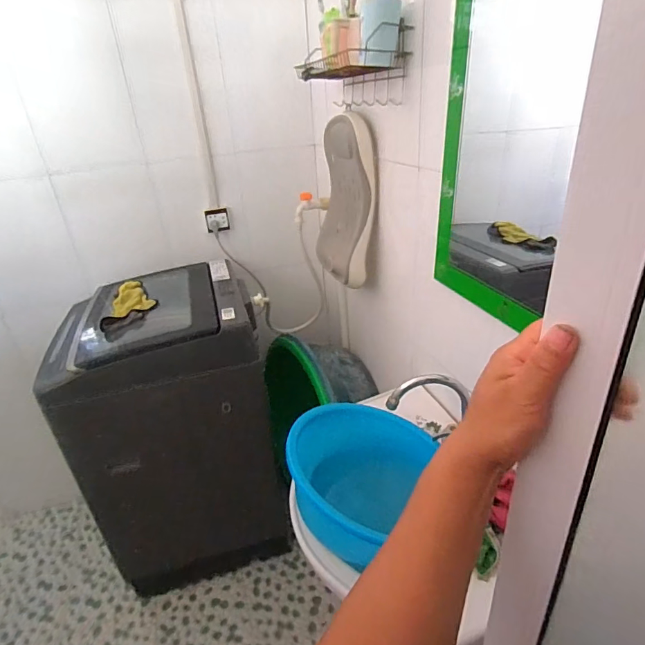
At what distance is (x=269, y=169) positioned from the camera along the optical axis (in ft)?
5.085

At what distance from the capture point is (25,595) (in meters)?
1.451

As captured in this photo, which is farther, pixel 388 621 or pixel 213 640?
pixel 213 640

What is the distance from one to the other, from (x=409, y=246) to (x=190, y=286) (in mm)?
677

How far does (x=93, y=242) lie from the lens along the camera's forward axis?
4.834ft

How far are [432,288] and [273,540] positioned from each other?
1.037 metres

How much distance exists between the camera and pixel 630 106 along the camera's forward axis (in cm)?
21.1

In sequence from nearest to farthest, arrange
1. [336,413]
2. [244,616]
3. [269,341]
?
[336,413] < [244,616] < [269,341]

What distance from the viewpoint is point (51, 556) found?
1559 mm

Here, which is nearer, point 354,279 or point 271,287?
point 354,279

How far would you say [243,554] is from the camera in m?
1.476

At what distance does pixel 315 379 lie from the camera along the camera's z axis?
53.70 inches

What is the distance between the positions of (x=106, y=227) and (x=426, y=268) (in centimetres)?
110.0

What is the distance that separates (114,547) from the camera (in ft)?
4.197

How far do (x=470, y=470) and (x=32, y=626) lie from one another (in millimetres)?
1704

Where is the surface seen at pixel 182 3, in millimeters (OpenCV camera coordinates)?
(-400, -912, 1237)

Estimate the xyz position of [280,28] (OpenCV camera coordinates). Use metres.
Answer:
(-0.131, -0.922, 1.356)

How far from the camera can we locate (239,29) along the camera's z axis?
132.6cm

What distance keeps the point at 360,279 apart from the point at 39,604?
1.494m

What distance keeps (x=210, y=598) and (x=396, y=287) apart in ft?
3.825

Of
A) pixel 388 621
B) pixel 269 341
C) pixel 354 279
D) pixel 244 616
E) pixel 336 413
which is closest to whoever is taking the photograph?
pixel 388 621

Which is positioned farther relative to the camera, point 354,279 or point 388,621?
point 354,279

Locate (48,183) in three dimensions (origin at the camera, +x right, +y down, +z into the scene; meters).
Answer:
(-0.838, -0.424, 1.322)
